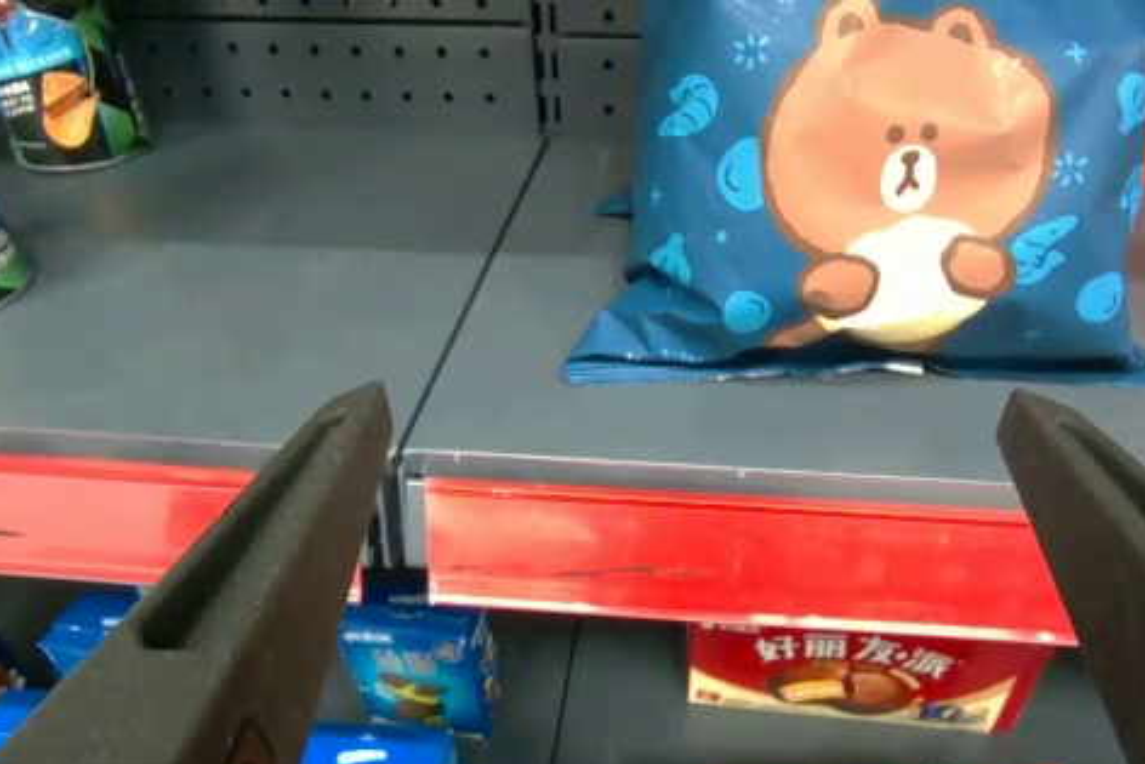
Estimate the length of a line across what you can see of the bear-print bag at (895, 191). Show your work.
Real size: about 16.7 cm
Edge pixels: (631, 191), (1143, 191)
Size in pixels = 1143 - 631 = 512 px
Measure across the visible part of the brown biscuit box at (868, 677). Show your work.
Real size: about 26.7 cm
Edge pixels: (690, 665), (1031, 689)
Size in pixels = sqrt((1031 - 690)^2 + (689 - 665)^2) = 342 px
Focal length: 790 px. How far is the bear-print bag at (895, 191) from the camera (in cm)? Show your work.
Depth = focal length * real size / size in pixels = 790 * 16.7 / 512 = 25.8 cm
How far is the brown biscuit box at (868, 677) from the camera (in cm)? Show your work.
Depth = focal length * real size / size in pixels = 790 * 26.7 / 342 = 61.7 cm
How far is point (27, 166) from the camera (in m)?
0.428
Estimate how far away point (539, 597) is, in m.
0.254
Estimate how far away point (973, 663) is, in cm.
60.0
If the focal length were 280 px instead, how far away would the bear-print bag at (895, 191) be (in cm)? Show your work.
Depth = focal length * real size / size in pixels = 280 * 16.7 / 512 = 9.1 cm
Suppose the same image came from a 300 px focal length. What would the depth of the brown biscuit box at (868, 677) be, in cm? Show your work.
Depth = focal length * real size / size in pixels = 300 * 26.7 / 342 = 23.4 cm
